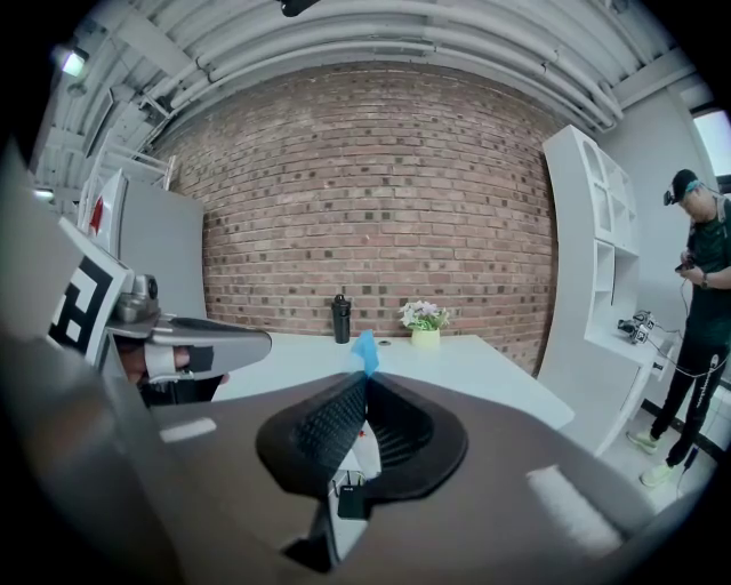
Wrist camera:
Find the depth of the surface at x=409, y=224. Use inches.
Around 29.7 in

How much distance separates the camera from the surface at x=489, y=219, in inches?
Around 28.8 in

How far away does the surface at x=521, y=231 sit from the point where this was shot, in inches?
Around 28.6 in

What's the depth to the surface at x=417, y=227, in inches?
Around 29.8 in

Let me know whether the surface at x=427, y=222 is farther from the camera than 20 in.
Yes

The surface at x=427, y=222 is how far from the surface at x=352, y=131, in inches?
Around 24.2 in

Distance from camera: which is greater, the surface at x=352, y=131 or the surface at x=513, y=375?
The surface at x=352, y=131

